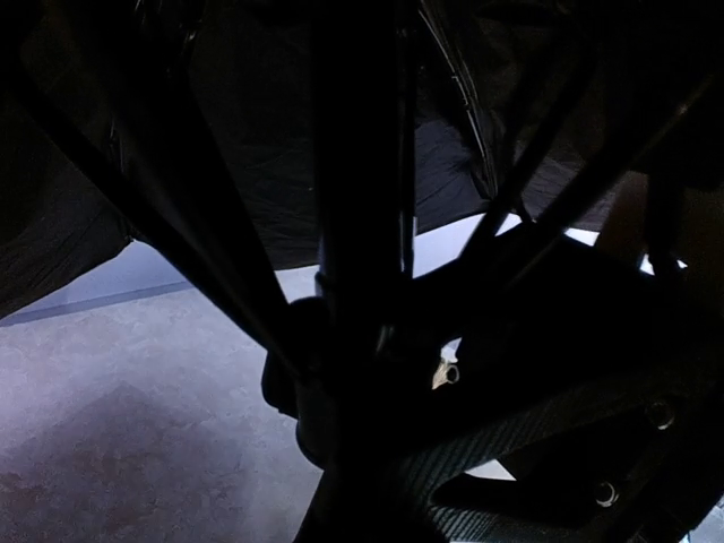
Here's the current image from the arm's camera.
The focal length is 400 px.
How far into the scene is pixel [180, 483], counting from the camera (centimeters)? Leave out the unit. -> 29.2
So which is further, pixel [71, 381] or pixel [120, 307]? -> pixel [120, 307]
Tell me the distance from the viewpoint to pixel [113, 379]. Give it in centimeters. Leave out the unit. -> 35.7
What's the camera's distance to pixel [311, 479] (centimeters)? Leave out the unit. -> 35.4
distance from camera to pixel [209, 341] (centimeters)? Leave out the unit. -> 47.8
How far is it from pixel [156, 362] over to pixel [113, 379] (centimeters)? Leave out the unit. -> 5.9
